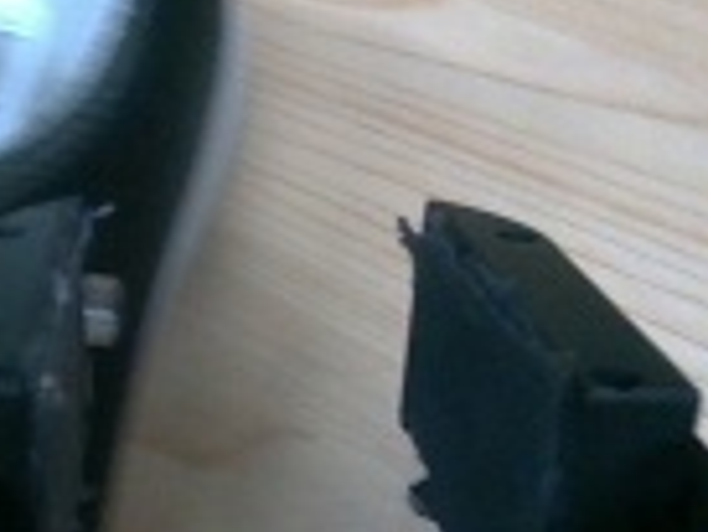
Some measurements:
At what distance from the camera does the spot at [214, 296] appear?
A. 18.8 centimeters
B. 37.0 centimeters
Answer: A
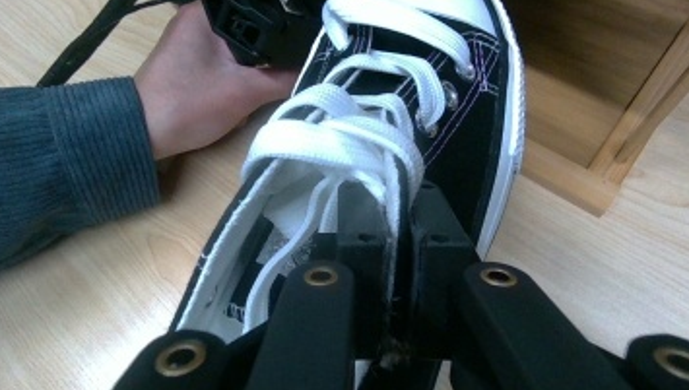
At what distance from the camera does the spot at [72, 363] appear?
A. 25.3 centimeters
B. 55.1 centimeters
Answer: A
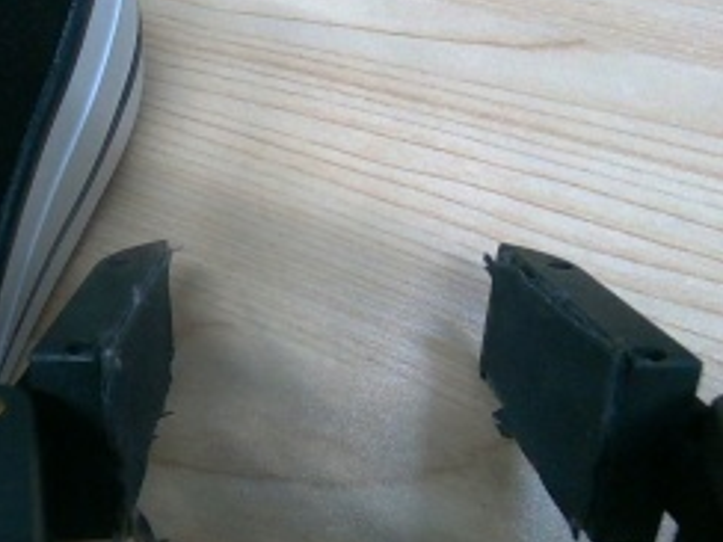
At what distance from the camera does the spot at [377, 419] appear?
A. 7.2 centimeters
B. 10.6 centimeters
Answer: B
